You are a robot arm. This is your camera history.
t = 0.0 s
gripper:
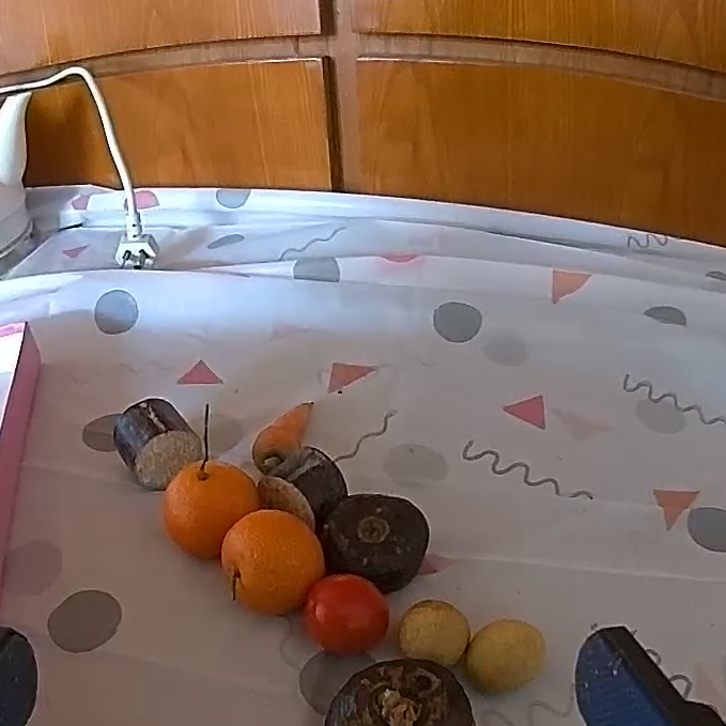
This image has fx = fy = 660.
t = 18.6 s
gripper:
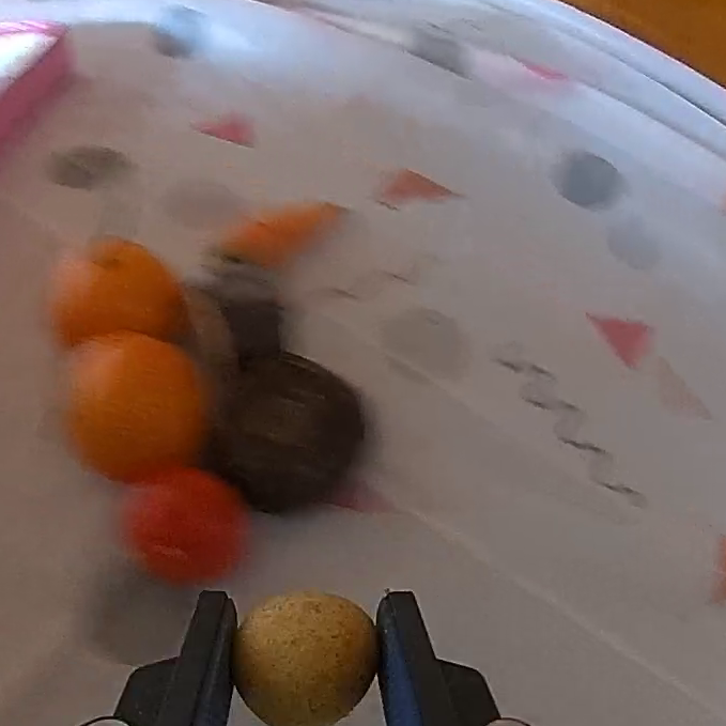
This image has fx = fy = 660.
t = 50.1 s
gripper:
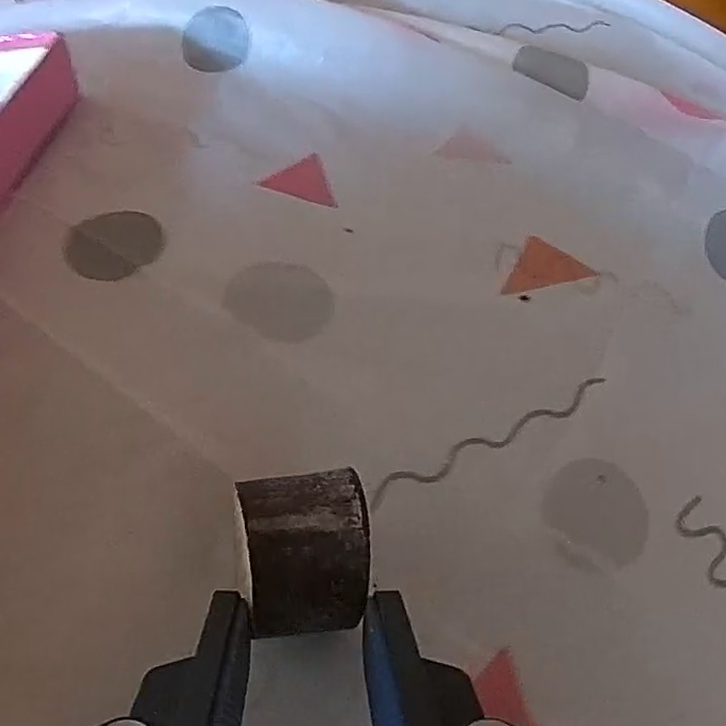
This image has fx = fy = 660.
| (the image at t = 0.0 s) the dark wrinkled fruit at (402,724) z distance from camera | 18.4 cm |
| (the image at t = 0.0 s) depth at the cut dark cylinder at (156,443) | 28.7 cm |
